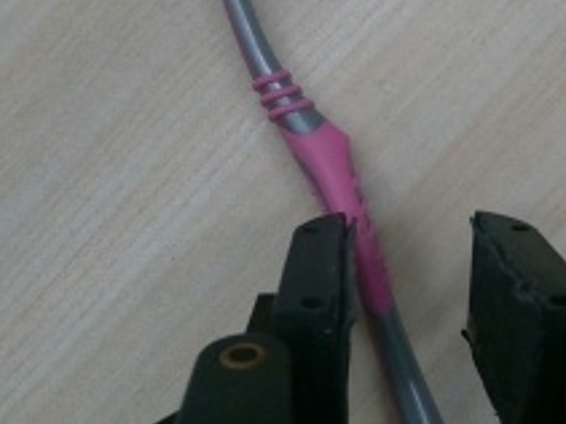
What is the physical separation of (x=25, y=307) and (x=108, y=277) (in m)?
0.018

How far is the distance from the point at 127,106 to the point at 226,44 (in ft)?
0.081

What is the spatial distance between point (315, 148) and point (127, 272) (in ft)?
0.155

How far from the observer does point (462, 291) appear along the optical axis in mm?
117

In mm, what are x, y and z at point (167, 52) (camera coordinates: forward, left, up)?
(128, 24, 34)

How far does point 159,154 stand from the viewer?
0.418 ft

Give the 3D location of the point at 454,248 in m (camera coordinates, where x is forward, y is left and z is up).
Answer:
(0.118, -0.036, -0.008)

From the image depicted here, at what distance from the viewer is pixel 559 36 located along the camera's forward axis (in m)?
0.117

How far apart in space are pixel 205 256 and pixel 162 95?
3.5 centimetres

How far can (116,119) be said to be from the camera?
0.423ft

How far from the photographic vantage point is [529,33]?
118 millimetres

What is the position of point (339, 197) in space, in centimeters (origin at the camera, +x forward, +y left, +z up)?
(11.2, -1.1, 0.3)

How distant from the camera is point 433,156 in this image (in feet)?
0.392

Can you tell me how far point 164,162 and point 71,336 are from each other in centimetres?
4.1

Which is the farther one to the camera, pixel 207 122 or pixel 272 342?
pixel 207 122

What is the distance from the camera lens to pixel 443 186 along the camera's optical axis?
0.390 ft

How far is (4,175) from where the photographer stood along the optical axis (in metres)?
0.132

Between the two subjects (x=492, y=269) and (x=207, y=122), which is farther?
(x=207, y=122)

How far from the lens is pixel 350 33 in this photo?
0.123 meters

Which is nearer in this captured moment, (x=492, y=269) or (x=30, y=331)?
(x=492, y=269)

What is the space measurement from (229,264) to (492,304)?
58mm
